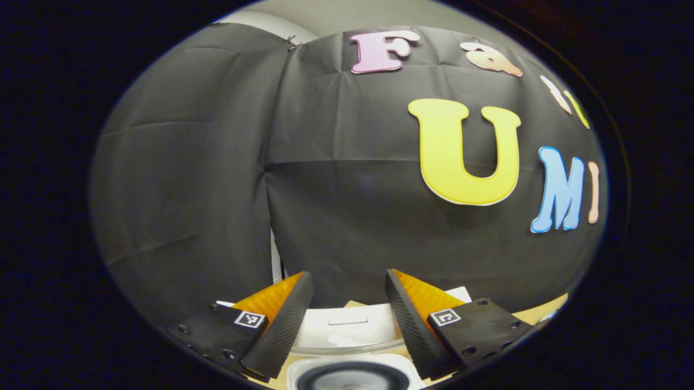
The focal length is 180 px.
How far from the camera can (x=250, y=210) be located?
0.484 metres

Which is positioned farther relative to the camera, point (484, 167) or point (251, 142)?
point (251, 142)

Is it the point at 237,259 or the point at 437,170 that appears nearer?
the point at 437,170

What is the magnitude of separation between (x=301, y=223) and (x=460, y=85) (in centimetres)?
66.9

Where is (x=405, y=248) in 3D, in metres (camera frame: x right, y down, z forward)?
(0.145, 0.145, 0.401)

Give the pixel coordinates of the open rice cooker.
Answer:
(352, 374)

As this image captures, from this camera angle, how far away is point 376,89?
0.391 metres

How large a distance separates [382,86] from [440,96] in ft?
0.538

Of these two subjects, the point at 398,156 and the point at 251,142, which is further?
the point at 251,142

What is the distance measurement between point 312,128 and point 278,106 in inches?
7.43

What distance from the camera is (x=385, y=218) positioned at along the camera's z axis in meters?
0.413

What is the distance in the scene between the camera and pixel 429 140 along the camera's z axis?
13.90 inches

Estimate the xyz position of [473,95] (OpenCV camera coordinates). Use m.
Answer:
(0.351, -0.324, 0.298)

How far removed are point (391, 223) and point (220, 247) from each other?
497 mm

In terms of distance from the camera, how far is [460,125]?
1.060 feet

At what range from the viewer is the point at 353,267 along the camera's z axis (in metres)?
0.459

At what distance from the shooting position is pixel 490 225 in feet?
1.048

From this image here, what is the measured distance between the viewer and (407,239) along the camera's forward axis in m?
0.397
